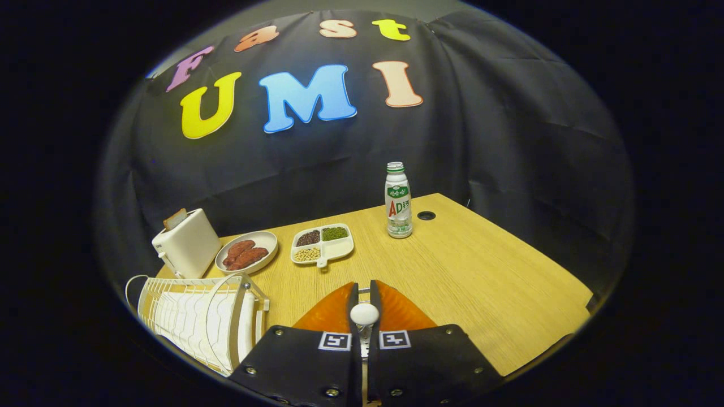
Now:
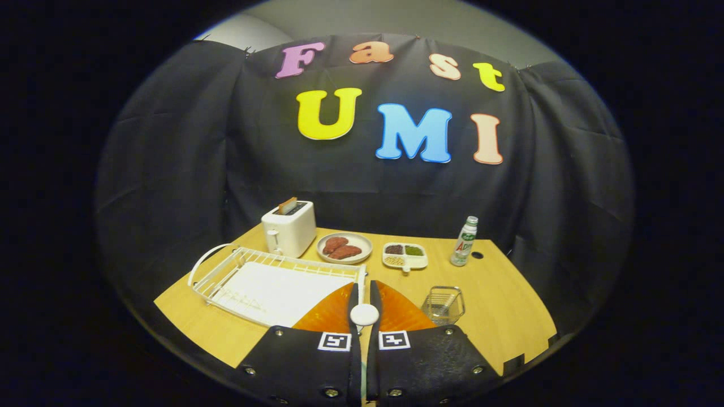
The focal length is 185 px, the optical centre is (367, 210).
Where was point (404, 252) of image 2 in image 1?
[320, 238]
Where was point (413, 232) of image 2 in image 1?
[338, 210]
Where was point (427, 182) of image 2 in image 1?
[336, 146]
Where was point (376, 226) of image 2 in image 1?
[289, 214]
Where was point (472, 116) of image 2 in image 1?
[373, 65]
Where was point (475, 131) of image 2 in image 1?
[381, 78]
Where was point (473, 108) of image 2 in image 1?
[374, 58]
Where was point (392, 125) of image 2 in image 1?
[277, 94]
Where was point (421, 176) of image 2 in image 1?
[327, 140]
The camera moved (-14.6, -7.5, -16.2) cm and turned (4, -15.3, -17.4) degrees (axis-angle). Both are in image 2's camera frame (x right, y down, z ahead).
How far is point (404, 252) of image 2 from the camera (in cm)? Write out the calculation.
Match in image 1: (320, 238)
Lens distortion: too large to triangulate
Depth ≈ 61.5 cm
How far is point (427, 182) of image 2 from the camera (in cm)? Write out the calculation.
Match in image 1: (336, 146)
Lens distortion: too large to triangulate
Depth ≈ 78.5 cm
